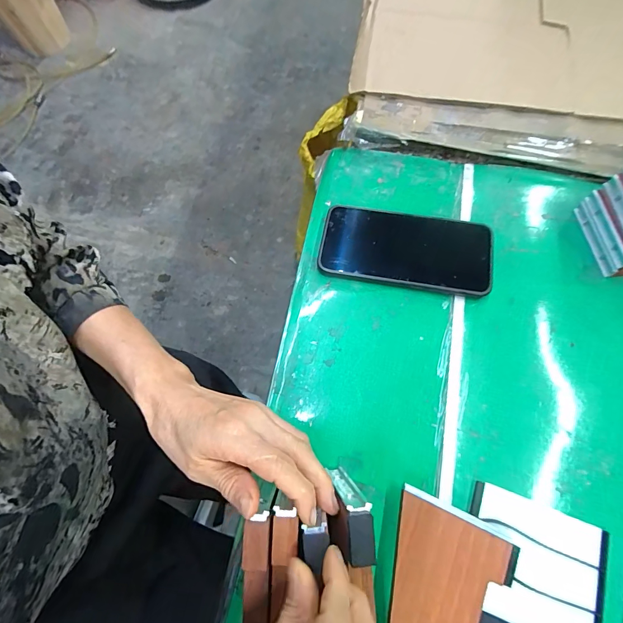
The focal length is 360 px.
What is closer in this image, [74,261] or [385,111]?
[74,261]

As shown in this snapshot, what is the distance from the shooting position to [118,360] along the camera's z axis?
26.4 cm

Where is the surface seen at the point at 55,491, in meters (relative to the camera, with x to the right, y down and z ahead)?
(-0.147, 0.103, 0.209)

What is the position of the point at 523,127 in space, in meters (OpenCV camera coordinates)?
(0.243, -0.211, 0.417)

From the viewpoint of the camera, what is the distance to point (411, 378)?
321 millimetres

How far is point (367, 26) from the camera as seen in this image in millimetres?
470

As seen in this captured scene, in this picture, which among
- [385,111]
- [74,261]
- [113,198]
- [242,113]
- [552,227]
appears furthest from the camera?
[242,113]

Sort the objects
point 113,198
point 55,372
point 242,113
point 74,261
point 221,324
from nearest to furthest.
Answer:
point 55,372
point 74,261
point 221,324
point 113,198
point 242,113

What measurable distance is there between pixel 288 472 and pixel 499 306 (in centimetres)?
24.8

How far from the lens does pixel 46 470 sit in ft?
0.669

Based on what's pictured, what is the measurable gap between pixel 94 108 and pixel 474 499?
1.754 metres

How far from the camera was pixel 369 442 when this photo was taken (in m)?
0.303

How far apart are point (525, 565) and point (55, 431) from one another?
13.31 inches

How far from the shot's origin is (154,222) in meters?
1.194

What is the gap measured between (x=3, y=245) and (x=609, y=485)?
0.470m

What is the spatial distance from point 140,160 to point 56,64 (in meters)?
0.696

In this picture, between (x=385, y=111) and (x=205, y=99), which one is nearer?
(x=385, y=111)

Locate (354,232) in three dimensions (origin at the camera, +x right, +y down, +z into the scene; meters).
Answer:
(0.043, -0.078, 0.362)

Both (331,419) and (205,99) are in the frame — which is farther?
(205,99)

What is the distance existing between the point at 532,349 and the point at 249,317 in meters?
0.828

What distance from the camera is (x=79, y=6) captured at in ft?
5.234

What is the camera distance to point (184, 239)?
117.3 centimetres

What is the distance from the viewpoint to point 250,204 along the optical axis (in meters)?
1.213
